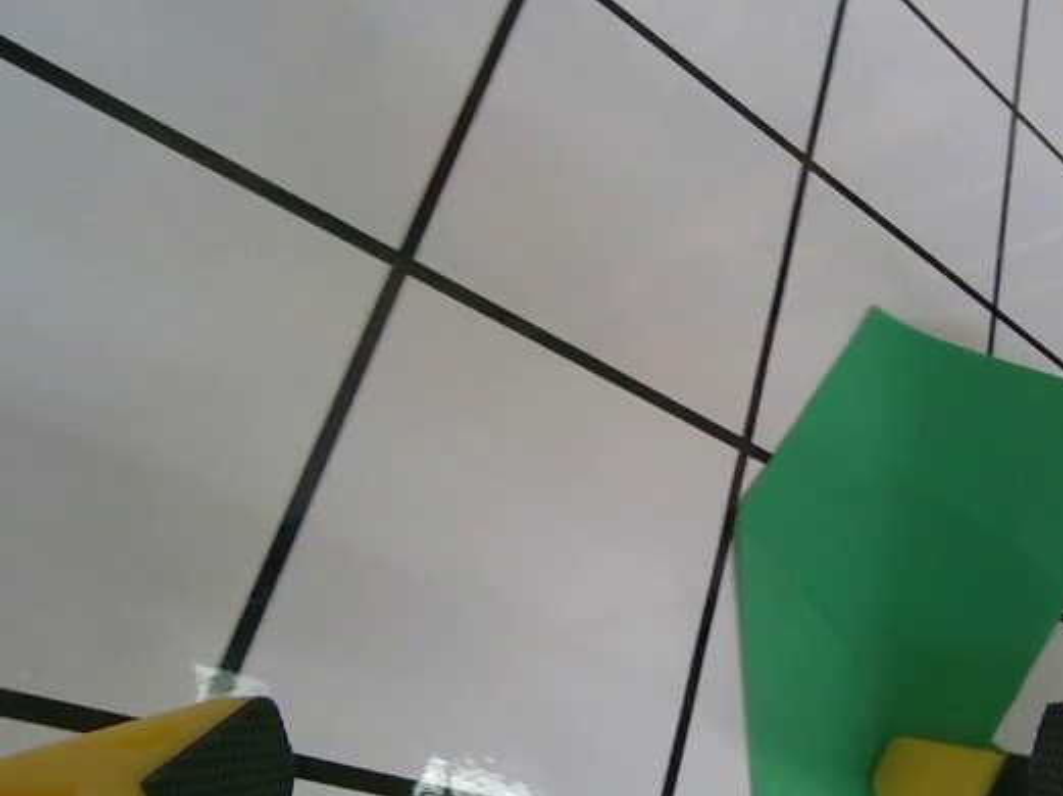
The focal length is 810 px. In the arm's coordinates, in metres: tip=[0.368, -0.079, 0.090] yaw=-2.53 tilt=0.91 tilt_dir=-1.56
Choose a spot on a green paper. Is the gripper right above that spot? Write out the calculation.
Green paper: pixel (927, 519)
Going straight down, the gripper lands at: (415, 699)
Offset right in the picture ≈ 0.143 m
Offset up in the picture ≈ 0.046 m
Picture right, in the arm's axes = (cos(yaw), sin(yaw)) = (cos(-2.53), sin(-2.53)) = (-0.819, -0.574)
Picture up, in the arm's axes = (-sin(yaw), cos(yaw)) = (0.574, -0.819)
Move = offset right · picture right + offset up · picture up = 0.143 · (-0.819, -0.574) + 0.046 · (0.574, -0.819) = (-0.091, -0.120) m
Goal = tip + move = (0.368, -0.079) + (-0.091, -0.120) = (0.277, -0.199) m
Distance to move = √((-0.091)² + (-0.120)²) = 0.151 m
Lined up (within 0.02 m)? 0.151 ≥ 0.02, so no
